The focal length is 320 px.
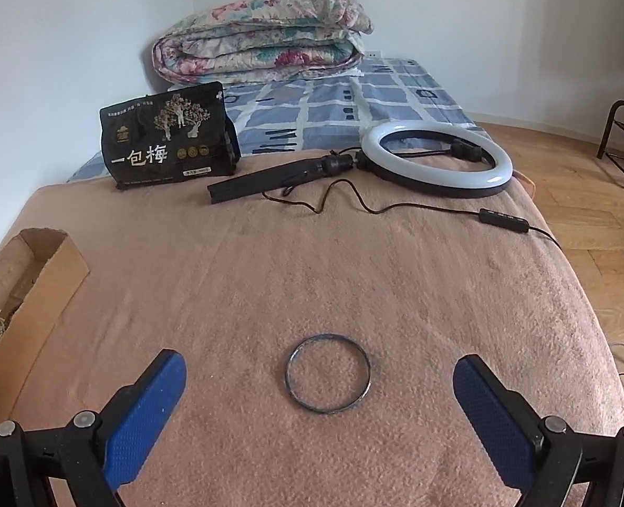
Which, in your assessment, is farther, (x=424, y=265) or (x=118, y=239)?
(x=118, y=239)

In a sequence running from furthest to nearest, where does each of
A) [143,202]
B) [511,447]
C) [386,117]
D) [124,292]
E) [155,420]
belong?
[386,117] → [143,202] → [124,292] → [155,420] → [511,447]

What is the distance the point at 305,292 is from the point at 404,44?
4.735ft

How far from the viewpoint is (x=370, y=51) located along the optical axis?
1.289 meters

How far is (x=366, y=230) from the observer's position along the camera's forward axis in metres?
0.372

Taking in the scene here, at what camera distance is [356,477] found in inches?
7.28

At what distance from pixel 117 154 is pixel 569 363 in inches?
26.83

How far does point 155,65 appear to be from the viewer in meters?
0.901

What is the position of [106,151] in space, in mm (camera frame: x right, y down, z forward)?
(-358, -178, 460)

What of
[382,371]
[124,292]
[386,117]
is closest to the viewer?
[382,371]

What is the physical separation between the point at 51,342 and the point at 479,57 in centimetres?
180.6

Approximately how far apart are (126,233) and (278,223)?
9.00 inches

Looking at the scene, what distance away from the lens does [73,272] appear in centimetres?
33.1

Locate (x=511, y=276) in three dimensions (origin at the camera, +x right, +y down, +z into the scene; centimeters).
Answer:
(21.5, 2.4, 30.0)

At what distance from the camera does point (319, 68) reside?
3.141ft

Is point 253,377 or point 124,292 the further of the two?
point 124,292

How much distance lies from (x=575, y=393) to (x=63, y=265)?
564mm

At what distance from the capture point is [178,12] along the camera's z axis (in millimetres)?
1038

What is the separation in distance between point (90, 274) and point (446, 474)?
0.452 metres

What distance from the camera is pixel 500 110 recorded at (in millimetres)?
1376

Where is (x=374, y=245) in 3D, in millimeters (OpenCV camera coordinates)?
(70, -9, 354)

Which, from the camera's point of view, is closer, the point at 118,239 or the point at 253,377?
the point at 253,377

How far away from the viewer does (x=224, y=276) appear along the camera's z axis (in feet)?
1.110
